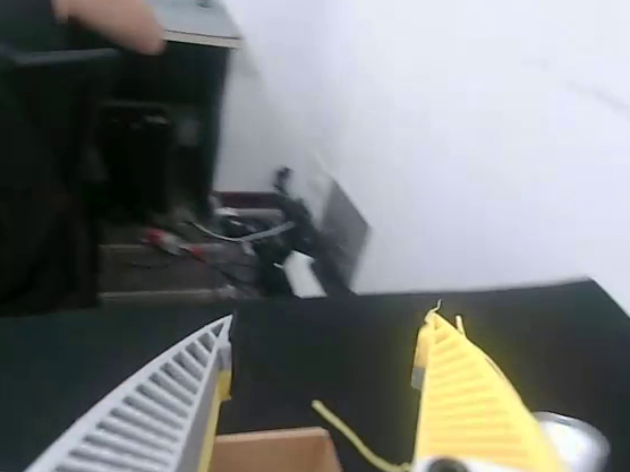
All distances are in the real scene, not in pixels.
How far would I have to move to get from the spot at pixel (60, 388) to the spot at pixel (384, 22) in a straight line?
Roughly 104.9 centimetres in a straight line.
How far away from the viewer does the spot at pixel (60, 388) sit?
Looks like 42.7 centimetres.
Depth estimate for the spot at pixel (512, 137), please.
Estimated at 86.3 centimetres.
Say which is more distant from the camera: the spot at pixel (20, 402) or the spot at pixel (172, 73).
That's the spot at pixel (172, 73).
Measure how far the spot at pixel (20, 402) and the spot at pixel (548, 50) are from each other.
About 81.4 centimetres apart.
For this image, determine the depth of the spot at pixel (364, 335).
57.8 centimetres.
